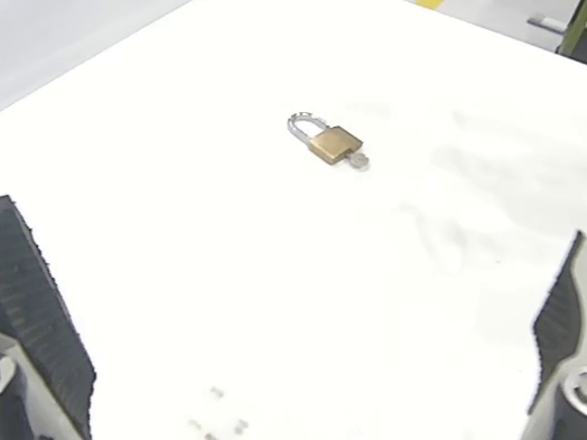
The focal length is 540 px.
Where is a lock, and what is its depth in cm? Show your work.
Position in the image: (332, 144)
Opposite edges: (288, 122), (367, 161)
Size in pixels = √((367 - 288)² + (161 - 122)²) = 88 px
True size ≈ 8.8 cm
Distance = focal length × true size / size in pixels = 540 × 8.8 / 88 = 54.0 cm
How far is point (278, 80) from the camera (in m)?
0.585
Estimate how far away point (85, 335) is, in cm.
34.1
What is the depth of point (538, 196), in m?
0.514
